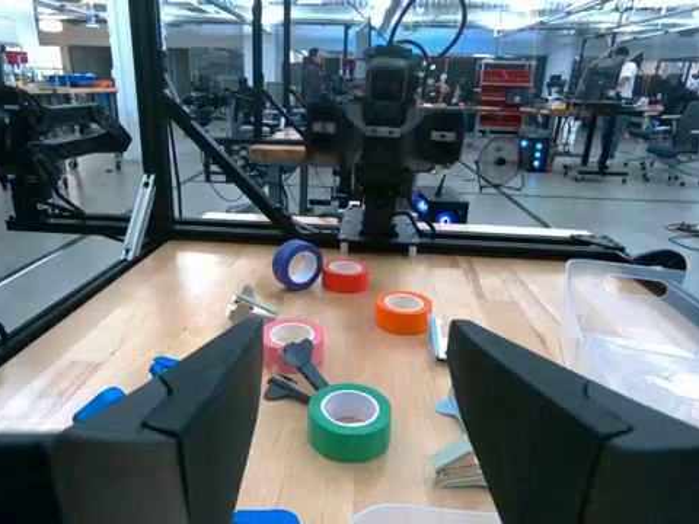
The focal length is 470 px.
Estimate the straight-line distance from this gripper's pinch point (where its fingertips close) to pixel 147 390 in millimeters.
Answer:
53

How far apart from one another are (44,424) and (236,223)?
1.604 ft

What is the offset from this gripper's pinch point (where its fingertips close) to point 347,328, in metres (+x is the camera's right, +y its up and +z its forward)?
(-0.006, -0.053, 0.405)

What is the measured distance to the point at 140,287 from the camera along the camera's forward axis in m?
0.585

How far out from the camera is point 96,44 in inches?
169.66

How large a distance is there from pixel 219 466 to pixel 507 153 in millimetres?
4551

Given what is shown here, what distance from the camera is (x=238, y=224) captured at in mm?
792

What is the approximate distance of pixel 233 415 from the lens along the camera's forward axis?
81 millimetres

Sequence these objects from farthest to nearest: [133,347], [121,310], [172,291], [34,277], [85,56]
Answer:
[85,56]
[34,277]
[172,291]
[121,310]
[133,347]

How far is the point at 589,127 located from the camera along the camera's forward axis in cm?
460.3

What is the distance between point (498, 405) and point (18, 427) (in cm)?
38.5

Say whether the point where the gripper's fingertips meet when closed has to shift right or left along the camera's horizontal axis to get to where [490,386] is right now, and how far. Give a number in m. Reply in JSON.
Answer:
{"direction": "right", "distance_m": 0.022}

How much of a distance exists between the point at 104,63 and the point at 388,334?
495.1 cm

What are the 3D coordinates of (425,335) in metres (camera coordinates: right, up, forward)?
(0.080, -0.078, 0.508)

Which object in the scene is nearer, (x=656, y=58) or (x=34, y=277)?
(x=34, y=277)

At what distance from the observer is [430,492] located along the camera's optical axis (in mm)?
310

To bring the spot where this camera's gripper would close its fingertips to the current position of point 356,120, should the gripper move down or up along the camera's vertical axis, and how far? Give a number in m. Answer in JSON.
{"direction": "up", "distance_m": 0.190}

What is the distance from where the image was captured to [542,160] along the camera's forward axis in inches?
182.27

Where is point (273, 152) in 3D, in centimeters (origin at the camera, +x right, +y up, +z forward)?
(-28.1, 40.2, 171.4)

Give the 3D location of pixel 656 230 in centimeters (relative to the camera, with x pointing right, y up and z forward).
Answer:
(205.0, 21.1, 329.0)

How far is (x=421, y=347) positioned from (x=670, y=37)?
5.376m

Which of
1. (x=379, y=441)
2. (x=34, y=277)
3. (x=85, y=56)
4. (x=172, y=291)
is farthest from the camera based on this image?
(x=85, y=56)

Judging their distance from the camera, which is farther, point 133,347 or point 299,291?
point 299,291

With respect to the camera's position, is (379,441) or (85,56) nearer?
(379,441)

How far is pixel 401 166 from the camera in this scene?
23.72 inches

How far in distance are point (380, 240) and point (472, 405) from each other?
654 mm

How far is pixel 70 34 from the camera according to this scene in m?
4.231
